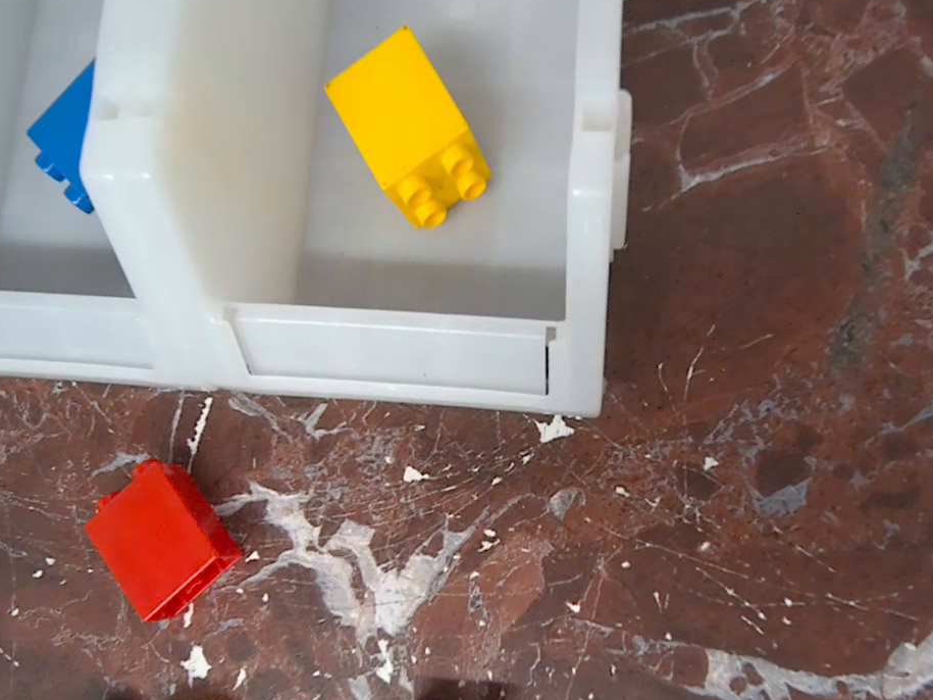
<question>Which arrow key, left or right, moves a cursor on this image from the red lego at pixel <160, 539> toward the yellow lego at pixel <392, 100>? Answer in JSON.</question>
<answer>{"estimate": "right"}</answer>
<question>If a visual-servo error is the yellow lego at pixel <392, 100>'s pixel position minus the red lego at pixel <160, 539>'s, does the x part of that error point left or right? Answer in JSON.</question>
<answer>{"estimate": "right"}</answer>
